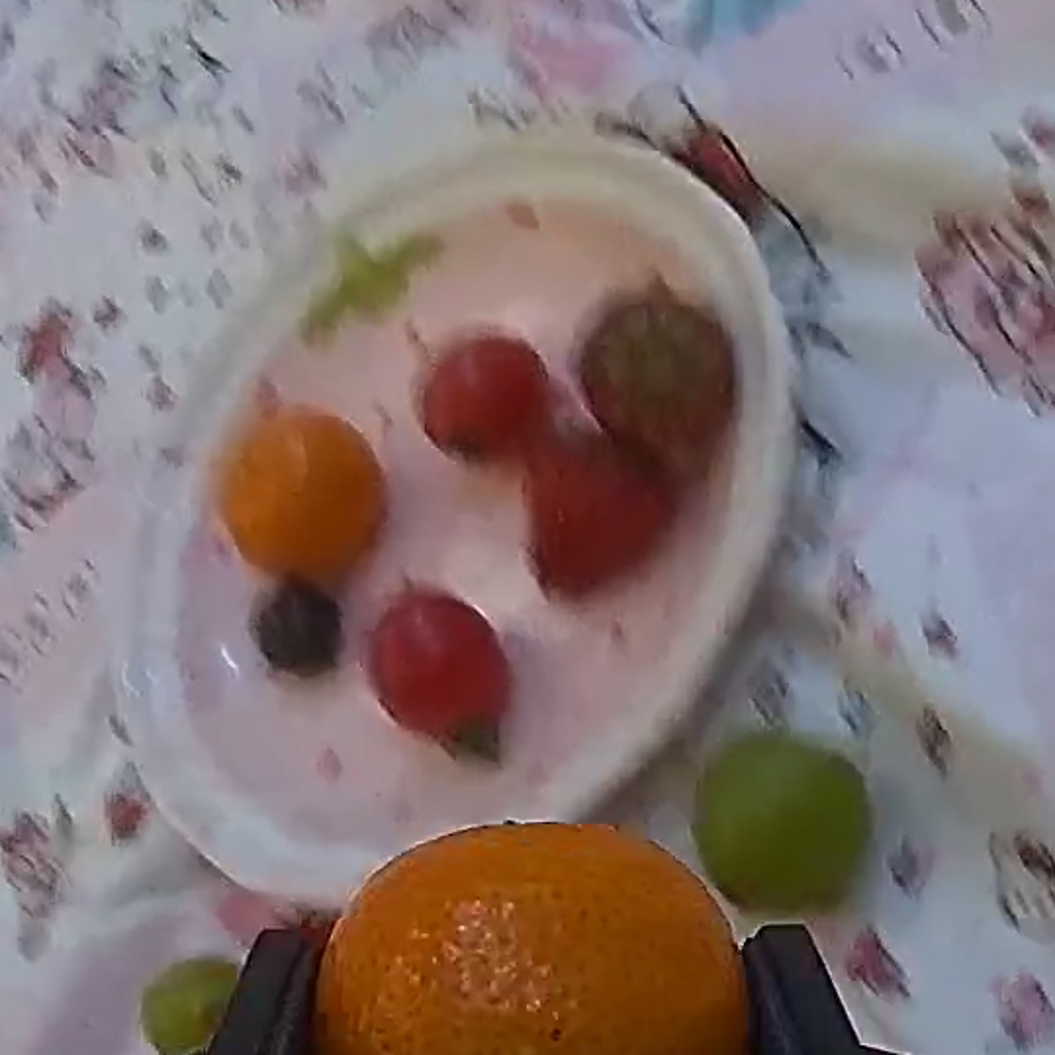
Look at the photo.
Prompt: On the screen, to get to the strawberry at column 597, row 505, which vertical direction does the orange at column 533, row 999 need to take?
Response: up

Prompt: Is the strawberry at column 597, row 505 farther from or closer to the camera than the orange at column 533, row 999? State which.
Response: farther

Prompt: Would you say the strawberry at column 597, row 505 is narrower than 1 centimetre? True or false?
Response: false

